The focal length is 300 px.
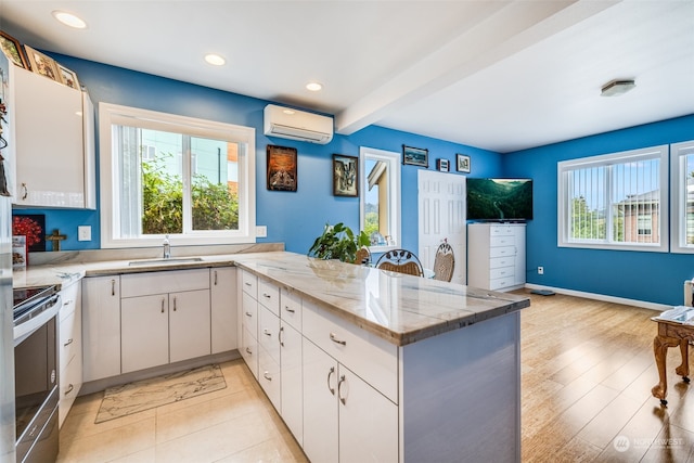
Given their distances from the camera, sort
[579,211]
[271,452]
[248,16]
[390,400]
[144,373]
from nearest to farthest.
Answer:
[390,400], [271,452], [248,16], [144,373], [579,211]

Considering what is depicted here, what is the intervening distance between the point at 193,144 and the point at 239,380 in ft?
7.19

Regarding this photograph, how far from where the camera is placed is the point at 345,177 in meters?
3.69

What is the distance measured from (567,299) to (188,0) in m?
5.72

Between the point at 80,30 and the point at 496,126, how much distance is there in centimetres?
445

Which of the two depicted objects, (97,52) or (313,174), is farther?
(313,174)

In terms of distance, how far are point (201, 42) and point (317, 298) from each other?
212cm

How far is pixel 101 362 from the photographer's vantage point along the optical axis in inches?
81.0

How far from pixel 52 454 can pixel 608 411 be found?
3048 millimetres

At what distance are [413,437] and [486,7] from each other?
2.26 metres

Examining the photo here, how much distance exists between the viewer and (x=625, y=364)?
244 centimetres

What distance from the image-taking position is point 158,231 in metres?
2.75

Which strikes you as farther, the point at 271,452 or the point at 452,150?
the point at 452,150

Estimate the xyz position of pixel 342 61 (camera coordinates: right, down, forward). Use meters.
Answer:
(-0.04, -1.38, 2.41)

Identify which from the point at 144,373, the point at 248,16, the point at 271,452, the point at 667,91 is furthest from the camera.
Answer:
the point at 667,91

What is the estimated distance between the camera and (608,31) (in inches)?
80.7

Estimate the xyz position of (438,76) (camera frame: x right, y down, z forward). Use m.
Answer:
(0.70, -1.18, 2.25)

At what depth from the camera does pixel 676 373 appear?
2.27 meters

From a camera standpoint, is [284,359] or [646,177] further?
[646,177]

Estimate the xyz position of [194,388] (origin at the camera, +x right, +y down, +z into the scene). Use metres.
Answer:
(-1.09, 1.13, 2.13)

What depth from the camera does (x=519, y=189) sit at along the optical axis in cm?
532

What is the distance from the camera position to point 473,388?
3.30 feet

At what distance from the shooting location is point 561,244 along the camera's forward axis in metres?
4.99
